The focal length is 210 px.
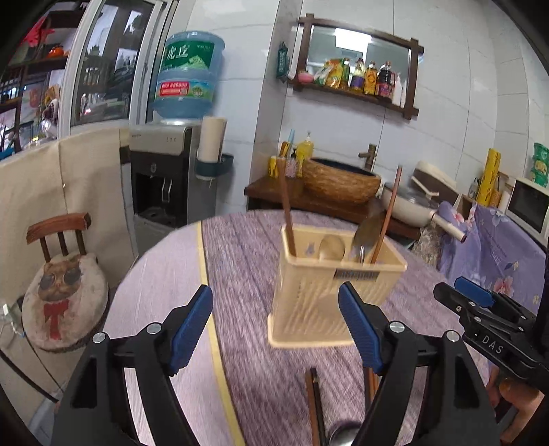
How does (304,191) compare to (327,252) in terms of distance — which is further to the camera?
(304,191)

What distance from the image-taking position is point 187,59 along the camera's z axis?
1.736 ft

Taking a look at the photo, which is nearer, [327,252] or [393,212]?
[327,252]

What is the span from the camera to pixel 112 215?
718 millimetres

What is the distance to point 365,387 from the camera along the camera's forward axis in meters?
0.204

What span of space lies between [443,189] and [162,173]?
1293mm

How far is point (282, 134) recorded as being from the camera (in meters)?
1.169

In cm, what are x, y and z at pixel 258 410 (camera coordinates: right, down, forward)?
(-1.9, 20.3, 17.3)

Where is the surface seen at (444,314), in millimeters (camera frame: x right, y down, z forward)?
(381, 189, 332)

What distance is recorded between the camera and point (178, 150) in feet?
2.087

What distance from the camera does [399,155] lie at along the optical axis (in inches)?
40.63

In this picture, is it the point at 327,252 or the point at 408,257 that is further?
the point at 408,257

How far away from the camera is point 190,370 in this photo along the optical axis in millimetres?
201

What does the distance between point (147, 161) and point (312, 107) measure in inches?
36.26

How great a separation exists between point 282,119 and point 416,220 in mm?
910

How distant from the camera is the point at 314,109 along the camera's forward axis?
1063 millimetres

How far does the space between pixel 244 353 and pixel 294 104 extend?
1.239 meters

